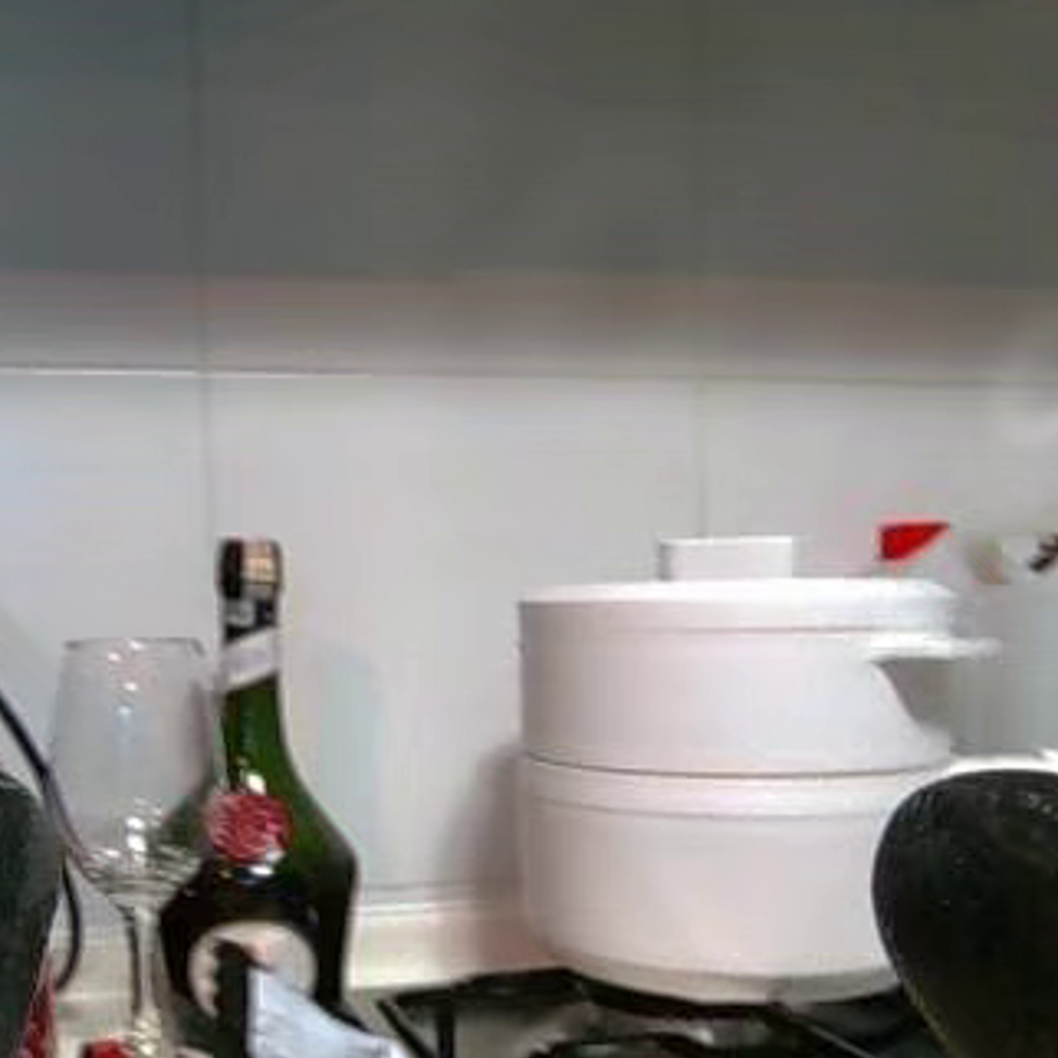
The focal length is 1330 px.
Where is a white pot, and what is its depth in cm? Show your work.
Location: (694, 888)
Endpoints: (722, 1000), (727, 780)
Size in the image = sqrt((727 - 722)**2 + (1000 - 780)**2) = 220 px
Real size ~ 8.9 cm
Depth = focal length * real size / size in the image = 1330 * 8.9 / 220 = 53.8 cm
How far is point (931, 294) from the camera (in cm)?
79.8
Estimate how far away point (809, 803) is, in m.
0.518
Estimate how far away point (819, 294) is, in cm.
78.7
